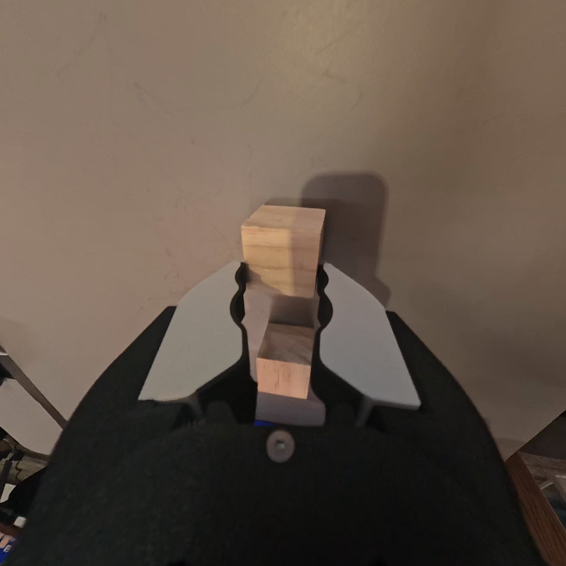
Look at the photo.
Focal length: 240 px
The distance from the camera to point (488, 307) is 16 cm.
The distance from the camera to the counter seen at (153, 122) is 13 cm.
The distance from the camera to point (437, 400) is 6 cm.
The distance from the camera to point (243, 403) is 26 cm.
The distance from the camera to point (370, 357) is 7 cm.
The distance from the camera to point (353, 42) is 10 cm.
